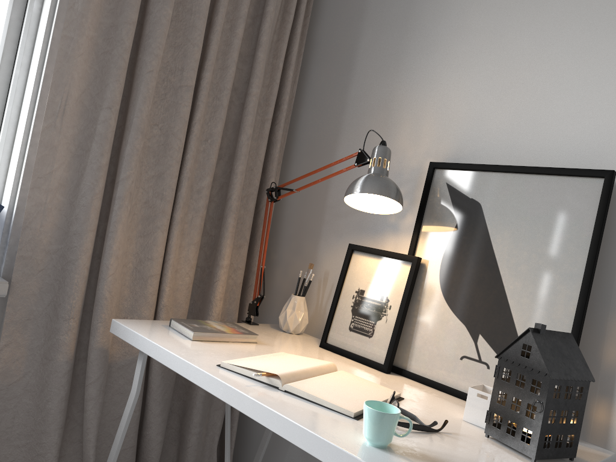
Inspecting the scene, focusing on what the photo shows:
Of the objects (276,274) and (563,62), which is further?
(276,274)

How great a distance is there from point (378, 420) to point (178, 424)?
1.17m

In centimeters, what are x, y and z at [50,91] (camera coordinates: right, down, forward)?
(-71, -38, 147)

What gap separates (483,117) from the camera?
5.01ft

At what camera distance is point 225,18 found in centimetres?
183

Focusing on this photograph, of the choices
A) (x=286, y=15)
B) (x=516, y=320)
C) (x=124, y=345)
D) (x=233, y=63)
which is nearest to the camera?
(x=516, y=320)

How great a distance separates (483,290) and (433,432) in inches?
18.2

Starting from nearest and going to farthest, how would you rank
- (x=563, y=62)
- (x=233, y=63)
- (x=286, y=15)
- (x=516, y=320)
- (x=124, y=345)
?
(x=516, y=320)
(x=563, y=62)
(x=124, y=345)
(x=233, y=63)
(x=286, y=15)

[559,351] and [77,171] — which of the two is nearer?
[559,351]

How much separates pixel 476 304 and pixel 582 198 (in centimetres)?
36

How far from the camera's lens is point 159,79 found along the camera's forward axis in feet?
5.50

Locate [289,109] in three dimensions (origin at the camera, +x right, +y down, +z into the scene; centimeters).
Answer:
(-7, -45, 202)

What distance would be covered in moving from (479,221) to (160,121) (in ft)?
3.31

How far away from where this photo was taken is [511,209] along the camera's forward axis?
1.37m

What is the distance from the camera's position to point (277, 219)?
2072mm

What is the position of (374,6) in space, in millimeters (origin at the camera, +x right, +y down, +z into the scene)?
(235, -788, 1887)

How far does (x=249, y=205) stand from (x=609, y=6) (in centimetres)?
123

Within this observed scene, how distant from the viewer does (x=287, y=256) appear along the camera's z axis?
2002 mm

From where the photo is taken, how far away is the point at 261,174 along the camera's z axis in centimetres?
201

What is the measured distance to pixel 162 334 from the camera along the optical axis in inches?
55.0

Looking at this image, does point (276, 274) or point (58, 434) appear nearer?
point (58, 434)

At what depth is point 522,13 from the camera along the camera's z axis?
1493mm

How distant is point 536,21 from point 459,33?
23 cm
